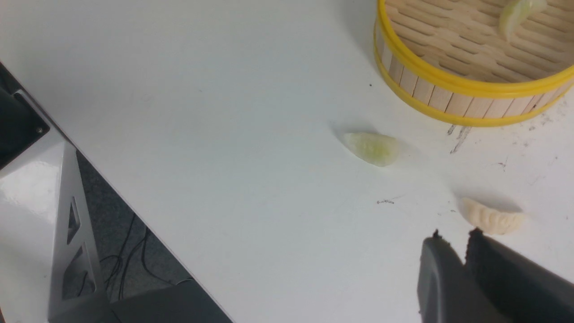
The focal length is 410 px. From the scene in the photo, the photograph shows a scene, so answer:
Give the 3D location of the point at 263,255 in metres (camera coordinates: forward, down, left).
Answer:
(0.399, 0.085, 0.032)

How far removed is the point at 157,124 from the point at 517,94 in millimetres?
378

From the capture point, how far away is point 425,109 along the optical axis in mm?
436

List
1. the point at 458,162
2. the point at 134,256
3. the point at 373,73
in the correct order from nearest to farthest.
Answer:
the point at 458,162 → the point at 373,73 → the point at 134,256

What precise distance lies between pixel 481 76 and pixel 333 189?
0.636ft

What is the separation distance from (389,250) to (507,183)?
0.14 metres

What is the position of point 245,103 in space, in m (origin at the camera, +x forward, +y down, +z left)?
(0.473, -0.076, 0.058)

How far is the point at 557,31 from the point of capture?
0.43 m

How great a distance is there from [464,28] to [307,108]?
19.2 centimetres

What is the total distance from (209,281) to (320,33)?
0.32m

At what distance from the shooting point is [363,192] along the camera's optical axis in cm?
41.3

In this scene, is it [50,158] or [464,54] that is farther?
[50,158]

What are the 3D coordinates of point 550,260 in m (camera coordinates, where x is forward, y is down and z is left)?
(0.368, 0.083, -0.230)

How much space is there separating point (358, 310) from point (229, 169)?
194 mm

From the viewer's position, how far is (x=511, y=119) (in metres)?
0.42

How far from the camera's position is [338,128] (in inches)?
17.58

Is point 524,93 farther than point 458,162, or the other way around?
point 458,162

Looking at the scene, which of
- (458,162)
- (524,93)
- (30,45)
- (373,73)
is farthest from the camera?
(30,45)

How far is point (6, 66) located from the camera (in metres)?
0.54

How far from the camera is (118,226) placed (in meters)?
1.31

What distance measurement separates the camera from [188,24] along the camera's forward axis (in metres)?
0.53

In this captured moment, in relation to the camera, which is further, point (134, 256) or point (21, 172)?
point (134, 256)

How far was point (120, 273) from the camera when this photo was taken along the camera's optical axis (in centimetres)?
125.6
